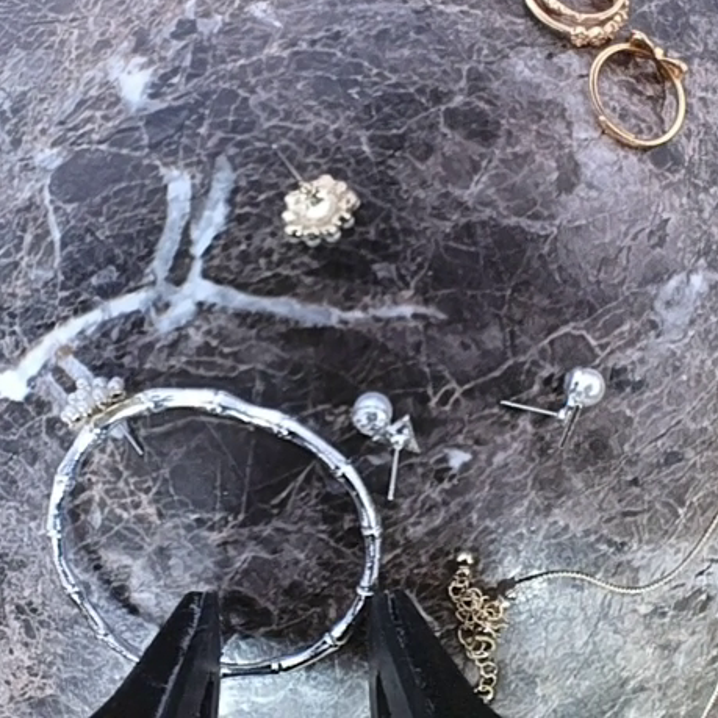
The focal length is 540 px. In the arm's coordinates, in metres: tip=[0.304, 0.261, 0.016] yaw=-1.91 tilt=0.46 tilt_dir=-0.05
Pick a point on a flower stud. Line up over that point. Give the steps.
Flower stud: at (321, 208)
Spot straight below the gripper: (296, 605)
Error right in the image ≈ 0.005 m
Error up in the image ≈ 0.075 m
Image right, in the arm's axes = (cos(yaw), sin(yaw)) = (cos(-1.91), sin(-1.91)) = (-0.333, -0.943)
Image up, in the arm's axes = (-sin(yaw), cos(yaw)) = (0.943, -0.333)
Move = error right · image right + error up · image up = 0.005 · (-0.333, -0.943) + 0.075 · (0.943, -0.333) = (0.069, -0.030) m
New position = tip + move = (0.304, 0.261) + (0.069, -0.030) = (0.373, 0.231) m
Distance to move = √(0.069² + (-0.030)²) = 0.075 m
Lined up before moving (within 0.02 m)? 0.075 ≥ 0.02, so no
